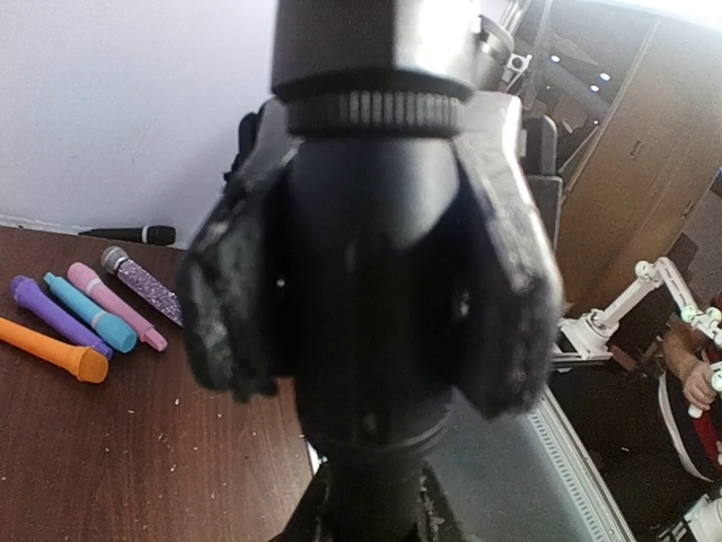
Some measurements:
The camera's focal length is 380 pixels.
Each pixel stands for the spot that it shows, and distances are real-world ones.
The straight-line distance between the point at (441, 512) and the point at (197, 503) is 17.2 in.
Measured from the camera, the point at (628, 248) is 88.0 in away.
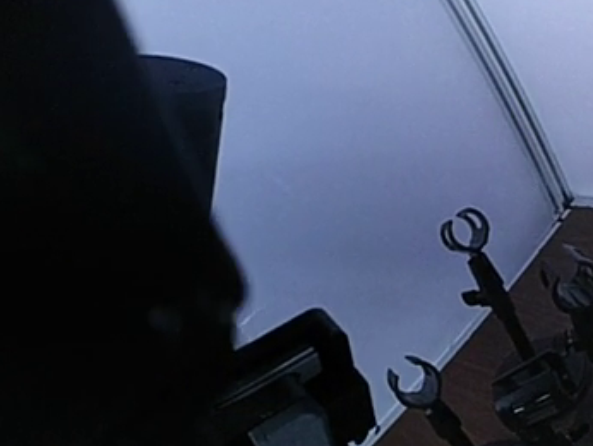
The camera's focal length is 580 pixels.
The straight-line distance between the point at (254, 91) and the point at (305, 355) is 19.7 in.
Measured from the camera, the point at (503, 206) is 31.7 in away.
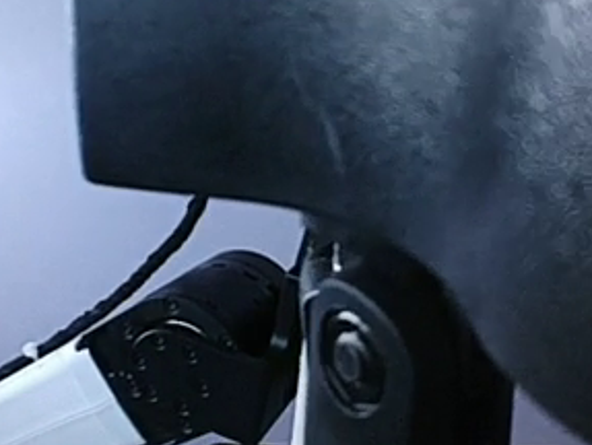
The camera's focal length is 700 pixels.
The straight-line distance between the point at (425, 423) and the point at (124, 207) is 21.8 in.
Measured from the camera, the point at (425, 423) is 2.7 in away.
